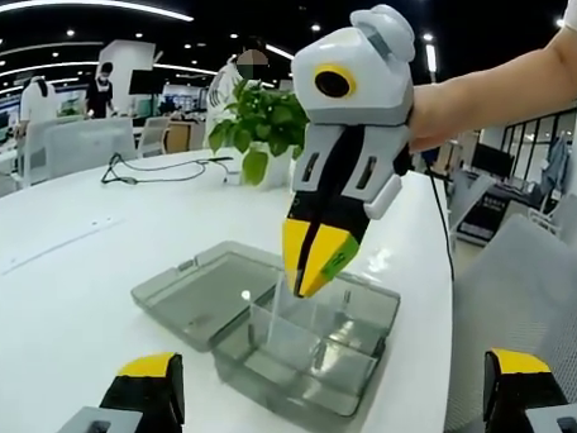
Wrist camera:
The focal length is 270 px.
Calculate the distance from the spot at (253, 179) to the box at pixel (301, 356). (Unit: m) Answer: 0.524 m
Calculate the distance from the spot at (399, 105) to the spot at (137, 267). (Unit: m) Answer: 0.352 m
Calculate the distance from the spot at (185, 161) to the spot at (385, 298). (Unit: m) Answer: 0.968 m
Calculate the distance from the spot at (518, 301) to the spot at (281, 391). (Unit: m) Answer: 0.262 m
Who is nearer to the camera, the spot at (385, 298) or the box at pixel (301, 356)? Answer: The box at pixel (301, 356)
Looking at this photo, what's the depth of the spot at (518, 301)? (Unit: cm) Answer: 19.9 cm
